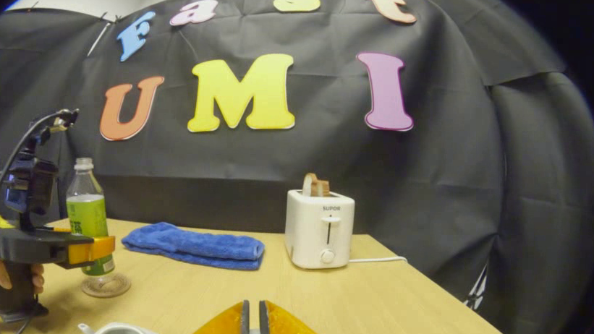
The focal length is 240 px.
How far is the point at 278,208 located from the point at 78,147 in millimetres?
948

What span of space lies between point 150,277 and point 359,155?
2.107ft

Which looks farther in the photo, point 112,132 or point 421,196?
point 112,132

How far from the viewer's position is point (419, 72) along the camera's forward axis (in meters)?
0.664

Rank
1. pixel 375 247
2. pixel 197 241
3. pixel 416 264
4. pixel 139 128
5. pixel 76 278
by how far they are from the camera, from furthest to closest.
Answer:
pixel 139 128
pixel 416 264
pixel 375 247
pixel 197 241
pixel 76 278

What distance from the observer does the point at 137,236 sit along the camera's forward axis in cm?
44.9

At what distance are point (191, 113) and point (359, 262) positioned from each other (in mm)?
728

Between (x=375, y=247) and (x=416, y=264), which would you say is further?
(x=416, y=264)

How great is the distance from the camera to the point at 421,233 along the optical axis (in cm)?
65.3

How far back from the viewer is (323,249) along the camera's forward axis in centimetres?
43.7

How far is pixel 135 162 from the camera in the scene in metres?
0.697

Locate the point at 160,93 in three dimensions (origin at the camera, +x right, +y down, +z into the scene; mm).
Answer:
(-508, -349, 750)

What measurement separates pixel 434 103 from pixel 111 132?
1.220 metres

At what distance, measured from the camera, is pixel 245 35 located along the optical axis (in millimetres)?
782

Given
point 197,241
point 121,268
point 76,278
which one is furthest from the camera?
point 197,241

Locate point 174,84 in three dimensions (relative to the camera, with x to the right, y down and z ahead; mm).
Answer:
(-445, -379, 754)

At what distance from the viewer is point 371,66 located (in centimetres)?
67.3

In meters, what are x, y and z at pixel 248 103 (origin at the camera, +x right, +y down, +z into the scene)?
(-0.151, -0.241, 0.730)

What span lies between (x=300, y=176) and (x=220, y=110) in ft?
1.193

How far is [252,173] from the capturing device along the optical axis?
0.689m

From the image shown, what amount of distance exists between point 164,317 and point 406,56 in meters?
1.007

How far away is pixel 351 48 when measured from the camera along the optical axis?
0.728 m

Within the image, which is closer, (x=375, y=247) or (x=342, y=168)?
(x=375, y=247)
